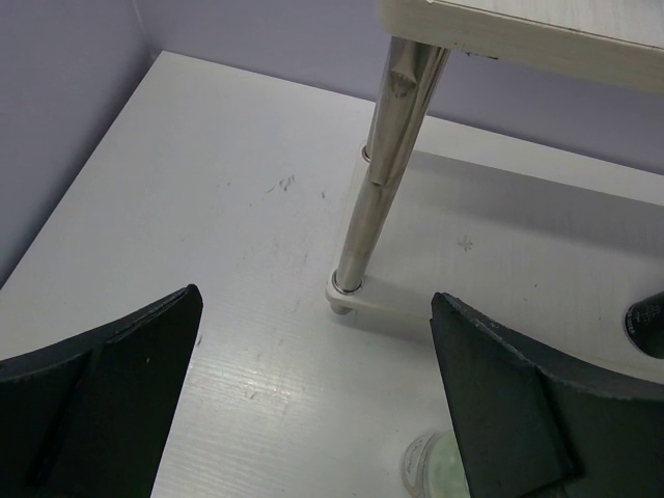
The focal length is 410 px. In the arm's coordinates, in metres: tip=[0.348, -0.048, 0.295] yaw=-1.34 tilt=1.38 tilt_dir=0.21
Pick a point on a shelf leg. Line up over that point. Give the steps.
Shelf leg: pixel (413, 66)
Going straight down, the gripper lands at: (294, 404)
Offset right in the picture ≈ 0.033 m
Offset up in the picture ≈ 0.086 m
Picture right, in the arm's axes = (cos(yaw), sin(yaw)) = (cos(-1.34), sin(-1.34)) = (0.229, -0.973)
Picture up, in the arm's axes = (-sin(yaw), cos(yaw)) = (0.973, 0.229)
Move = offset right * picture right + offset up * picture up = 0.033 * (0.229, -0.973) + 0.086 * (0.973, 0.229) = (0.091, -0.012) m
Goal = tip + move = (0.348, -0.048) + (0.091, -0.012) = (0.439, -0.060) m
Distance to move = sqrt(0.091^2 + (-0.012)^2) = 0.092 m
Lined up to begin with (within 0.02 m)? 0.092 >= 0.02, so no
